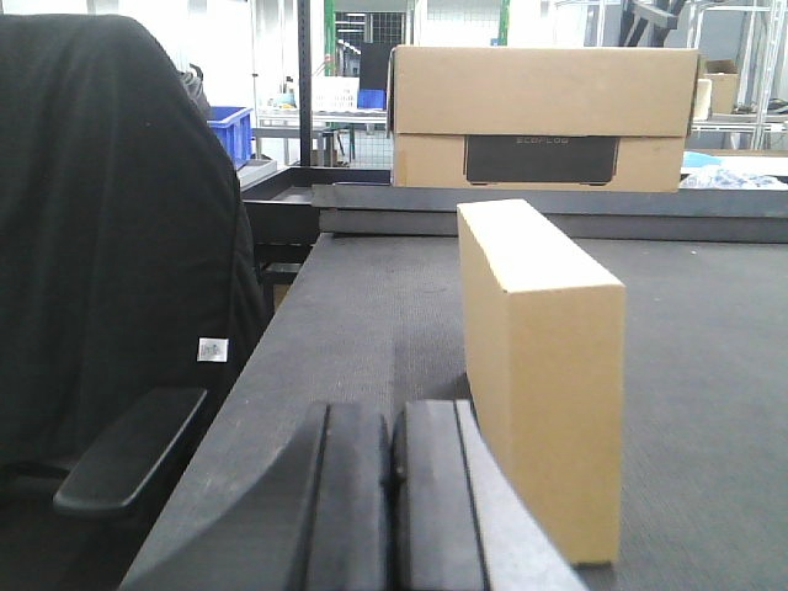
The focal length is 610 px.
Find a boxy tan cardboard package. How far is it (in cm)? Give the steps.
Pixel: (624, 99)
Edge pixels: (389, 116), (688, 119)
Size in pixels = sqrt((688 - 389)^2 + (119 - 116)^2) = 299 px
Actual size: about 46.8 cm
Distance = focal length * actual size / size in pixels = 610 * 46.8 / 299 = 95.5 cm
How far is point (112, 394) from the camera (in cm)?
80.1
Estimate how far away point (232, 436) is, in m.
0.444
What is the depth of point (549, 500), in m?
0.302
